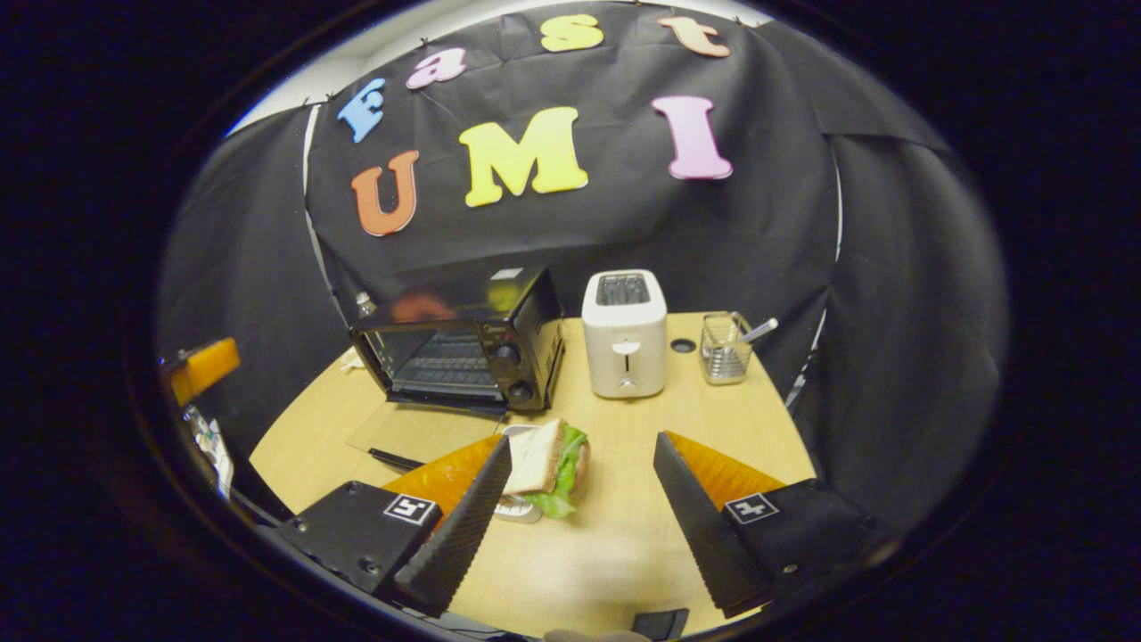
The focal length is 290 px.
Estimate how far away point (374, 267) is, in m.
0.862
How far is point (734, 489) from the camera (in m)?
0.077
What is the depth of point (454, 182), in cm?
69.8
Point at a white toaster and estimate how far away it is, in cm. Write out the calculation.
Pixel: (619, 355)
Edge pixels: (585, 333), (665, 333)
Apparent span = 665 − 585 = 80 px
Physical span ≈ 11.6 cm
Depth = focal length × physical span ÷ apparent span = 290 × 11.6 ÷ 80 = 42.0 cm
